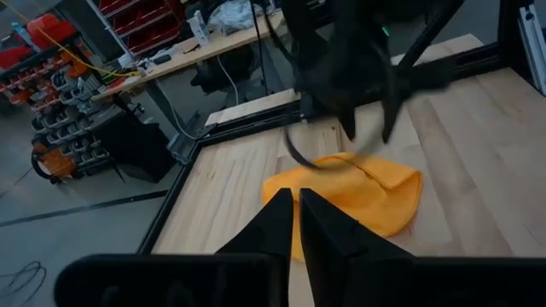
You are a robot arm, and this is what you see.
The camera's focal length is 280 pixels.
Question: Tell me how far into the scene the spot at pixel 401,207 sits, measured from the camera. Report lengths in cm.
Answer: I'd say 39.6 cm.

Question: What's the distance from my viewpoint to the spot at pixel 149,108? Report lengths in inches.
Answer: Depth: 136.0 in.

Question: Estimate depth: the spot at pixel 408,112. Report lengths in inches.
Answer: The camera is 21.7 in from the spot at pixel 408,112.

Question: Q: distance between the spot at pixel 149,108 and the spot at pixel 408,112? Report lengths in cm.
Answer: Looks like 347.6 cm.

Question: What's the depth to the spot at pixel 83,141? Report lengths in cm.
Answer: About 284.8 cm.

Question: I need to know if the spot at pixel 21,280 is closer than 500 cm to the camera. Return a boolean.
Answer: true

